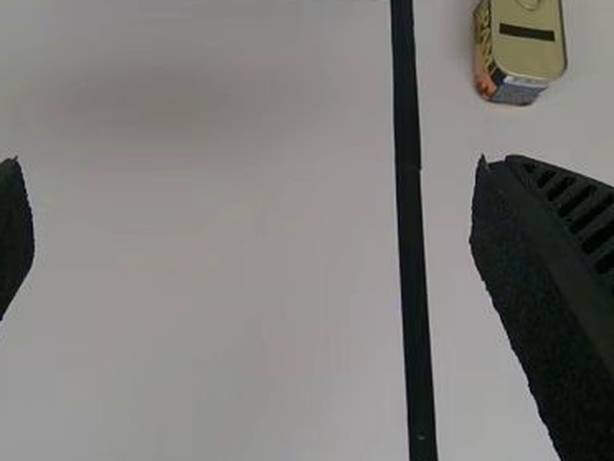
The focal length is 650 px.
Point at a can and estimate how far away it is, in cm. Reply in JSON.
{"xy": [519, 27], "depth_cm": 48.1}
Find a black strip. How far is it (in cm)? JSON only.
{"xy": [405, 73], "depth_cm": 51.0}
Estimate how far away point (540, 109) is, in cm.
50.5
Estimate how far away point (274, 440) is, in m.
0.39
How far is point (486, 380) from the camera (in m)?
0.41
